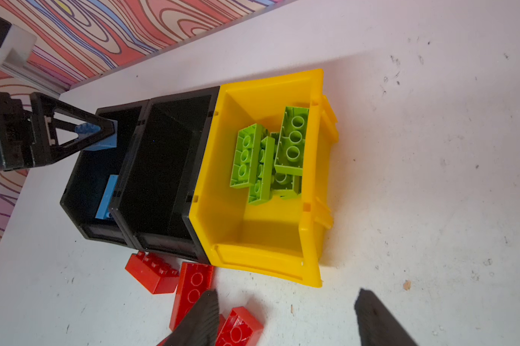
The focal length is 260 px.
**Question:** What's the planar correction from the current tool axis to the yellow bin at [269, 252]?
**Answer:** 1.9 cm left, then 9.0 cm down

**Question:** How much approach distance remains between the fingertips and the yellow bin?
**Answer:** 11.4 cm

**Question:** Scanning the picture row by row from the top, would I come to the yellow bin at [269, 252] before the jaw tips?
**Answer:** yes

